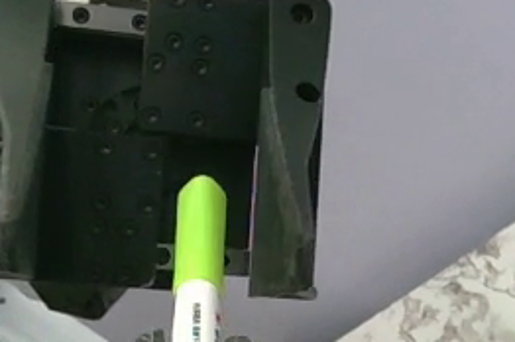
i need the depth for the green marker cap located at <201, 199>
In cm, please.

roughly 18.8 cm

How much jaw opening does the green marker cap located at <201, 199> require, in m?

roughly 0.012 m

